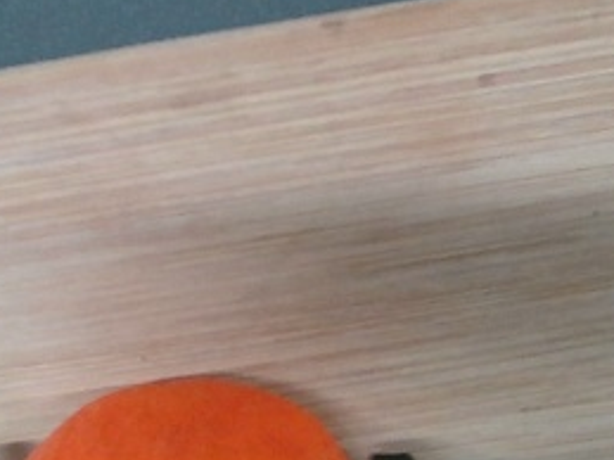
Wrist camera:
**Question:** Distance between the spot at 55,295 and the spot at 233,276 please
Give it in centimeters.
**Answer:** Best guess: 3.1 cm.

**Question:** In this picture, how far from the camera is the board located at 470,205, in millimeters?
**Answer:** I'd say 160 mm.

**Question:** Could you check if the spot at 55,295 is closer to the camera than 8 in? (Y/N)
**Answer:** Y.

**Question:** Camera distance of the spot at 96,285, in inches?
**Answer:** The depth is 6.3 in.

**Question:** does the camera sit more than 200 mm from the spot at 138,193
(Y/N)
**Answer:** N.

